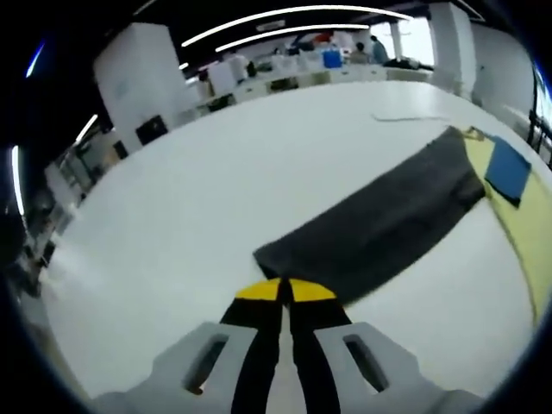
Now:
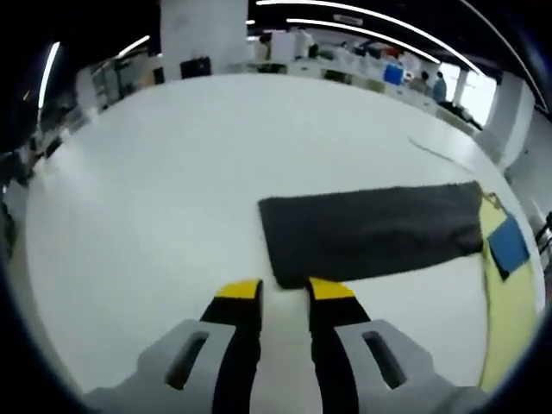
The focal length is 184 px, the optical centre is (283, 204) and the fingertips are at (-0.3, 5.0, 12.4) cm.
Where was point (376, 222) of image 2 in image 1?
[373, 224]
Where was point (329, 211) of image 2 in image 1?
[322, 236]
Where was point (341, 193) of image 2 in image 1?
[325, 213]
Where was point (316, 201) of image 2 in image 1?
[304, 232]
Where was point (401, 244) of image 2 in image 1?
[406, 232]
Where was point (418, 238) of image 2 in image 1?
[419, 219]
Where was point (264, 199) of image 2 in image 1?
[258, 249]
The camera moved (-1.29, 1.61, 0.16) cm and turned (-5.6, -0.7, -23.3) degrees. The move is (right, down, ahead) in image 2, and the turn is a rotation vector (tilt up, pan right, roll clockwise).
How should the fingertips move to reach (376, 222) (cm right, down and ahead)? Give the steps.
In image 1: (373, 224)
Lens distortion: too large to triangulate
Depth: about 16.9 cm
Right of the camera: about 9.5 cm
Down from the camera: about 1.8 cm
Offset = (right, down, depth) - fingertips = (9.5, 1.8, 16.9) - (-0.3, 5.0, 12.4) = (9.8, -3.2, 4.5) cm
Between the fingers? no
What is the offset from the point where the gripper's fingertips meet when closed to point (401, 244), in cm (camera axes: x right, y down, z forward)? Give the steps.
In image 1: (406, 232)
Lens distortion: too large to triangulate
Depth: about 15.0 cm
Right of the camera: about 11.6 cm
Down from the camera: about 3.9 cm
Offset = (right, down, depth) - fingertips = (11.6, 3.9, 15.0) - (-0.3, 5.0, 12.4) = (11.9, -1.1, 2.6) cm
Between the fingers? no
